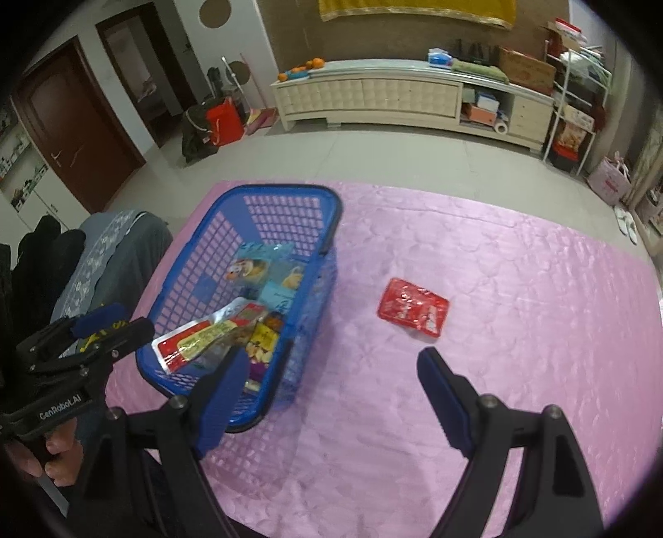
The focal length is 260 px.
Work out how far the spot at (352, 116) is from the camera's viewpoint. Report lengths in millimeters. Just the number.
1291
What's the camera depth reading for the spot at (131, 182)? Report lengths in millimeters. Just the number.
1797
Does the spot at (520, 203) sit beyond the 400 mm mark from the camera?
yes
